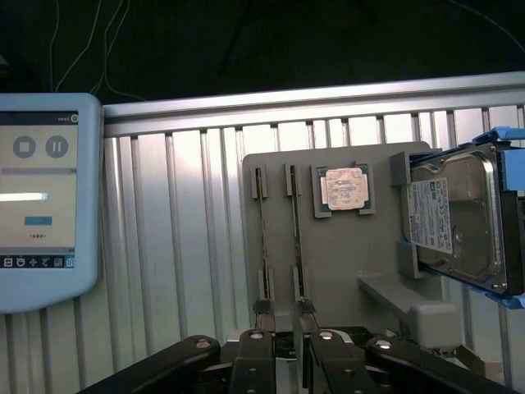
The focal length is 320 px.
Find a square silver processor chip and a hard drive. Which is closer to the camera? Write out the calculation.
Square silver processor chip: at (347, 184), depth ~ 34.0 cm
Hard drive: at (463, 226), depth ~ 23.9 cm
Comparison: 23.9 < 34.0
Closer: hard drive
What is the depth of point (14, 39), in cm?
125.0
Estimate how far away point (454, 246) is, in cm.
25.3
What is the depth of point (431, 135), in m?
0.36
